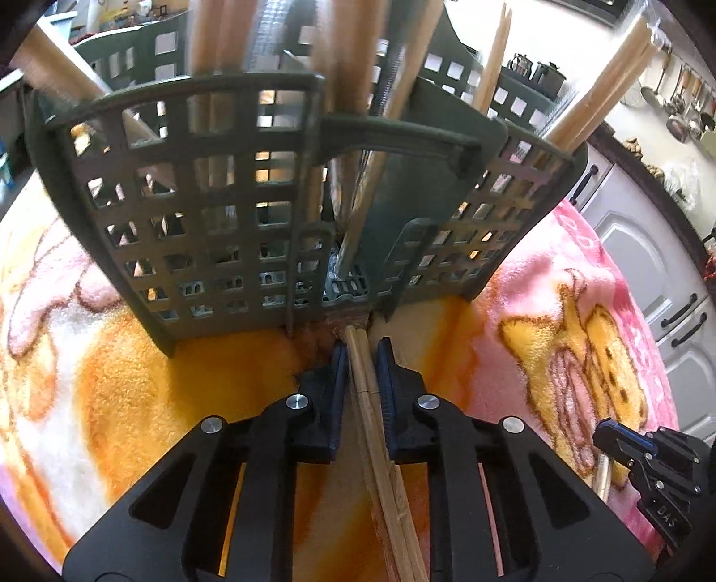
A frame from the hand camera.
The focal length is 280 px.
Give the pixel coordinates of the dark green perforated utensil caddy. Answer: 189,215
